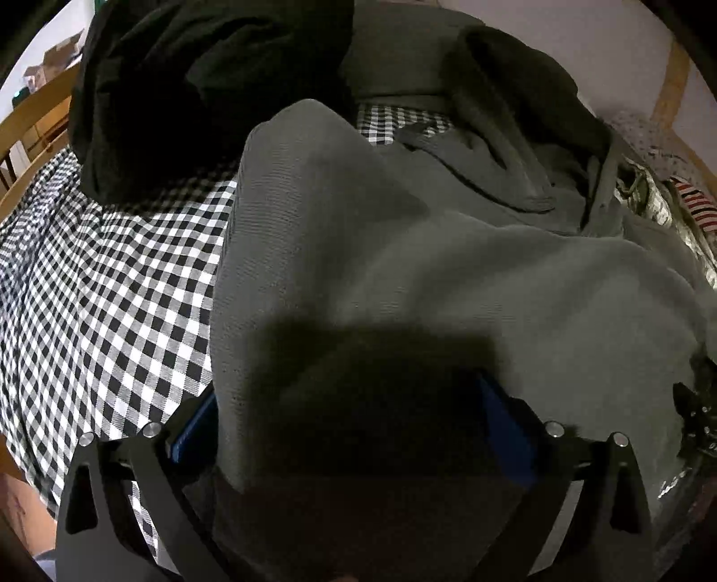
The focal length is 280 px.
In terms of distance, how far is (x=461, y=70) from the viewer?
225 mm

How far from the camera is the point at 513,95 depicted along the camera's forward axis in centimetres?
23.2

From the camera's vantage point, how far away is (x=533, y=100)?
0.733ft
